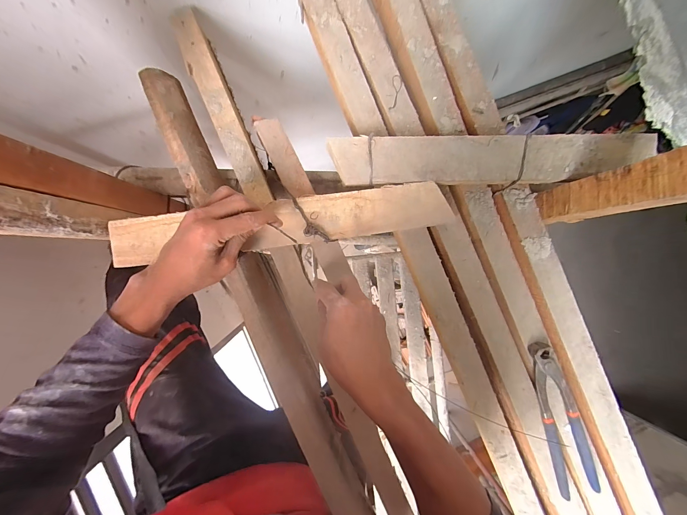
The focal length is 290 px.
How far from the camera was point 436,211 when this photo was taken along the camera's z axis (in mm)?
365

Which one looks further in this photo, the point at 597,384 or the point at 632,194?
the point at 597,384

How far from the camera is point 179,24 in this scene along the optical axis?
0.399 m

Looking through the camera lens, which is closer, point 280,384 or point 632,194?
point 632,194

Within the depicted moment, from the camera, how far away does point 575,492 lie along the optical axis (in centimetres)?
43.1

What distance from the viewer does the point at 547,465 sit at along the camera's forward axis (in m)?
0.423

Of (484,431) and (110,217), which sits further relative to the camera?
(484,431)

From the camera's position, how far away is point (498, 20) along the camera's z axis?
845 mm

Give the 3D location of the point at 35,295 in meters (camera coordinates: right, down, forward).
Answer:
(-0.744, 0.093, 0.707)

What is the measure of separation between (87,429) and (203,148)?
346 millimetres

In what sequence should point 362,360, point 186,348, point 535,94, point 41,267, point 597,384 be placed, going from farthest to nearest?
point 535,94, point 41,267, point 186,348, point 597,384, point 362,360

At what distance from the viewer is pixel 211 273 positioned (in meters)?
0.290

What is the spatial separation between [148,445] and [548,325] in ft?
1.946

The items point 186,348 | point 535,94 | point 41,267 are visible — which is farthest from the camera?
point 535,94

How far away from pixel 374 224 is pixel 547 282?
26.3 cm

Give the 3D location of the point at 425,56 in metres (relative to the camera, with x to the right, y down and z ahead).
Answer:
(0.110, -0.269, 0.393)

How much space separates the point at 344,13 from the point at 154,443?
2.095 ft

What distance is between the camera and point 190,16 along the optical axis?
1.310 ft

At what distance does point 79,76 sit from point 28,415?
485 mm

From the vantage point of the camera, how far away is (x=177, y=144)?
38.5 centimetres

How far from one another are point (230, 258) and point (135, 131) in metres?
0.552

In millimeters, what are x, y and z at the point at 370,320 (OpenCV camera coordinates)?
(26, 62, 289)

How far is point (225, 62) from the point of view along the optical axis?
55.8 cm
